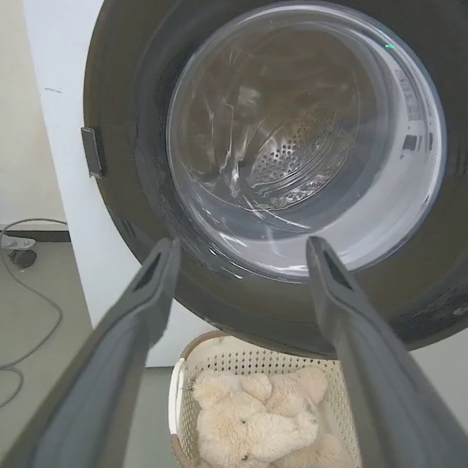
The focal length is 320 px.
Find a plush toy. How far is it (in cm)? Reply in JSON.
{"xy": [250, 437], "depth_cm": 43.2}
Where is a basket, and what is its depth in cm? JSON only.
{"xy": [218, 352], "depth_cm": 57.6}
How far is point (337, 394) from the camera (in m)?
0.569
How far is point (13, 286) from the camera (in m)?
0.896
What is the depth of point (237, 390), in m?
0.495
